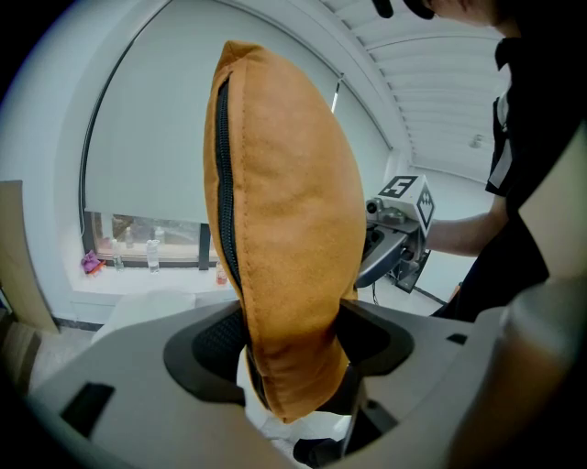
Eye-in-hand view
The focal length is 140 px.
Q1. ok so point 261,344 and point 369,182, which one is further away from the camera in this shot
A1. Point 369,182.

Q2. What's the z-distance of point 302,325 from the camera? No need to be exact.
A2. 7 cm.

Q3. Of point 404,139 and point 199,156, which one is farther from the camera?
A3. Point 404,139.

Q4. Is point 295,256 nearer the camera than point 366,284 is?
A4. Yes.

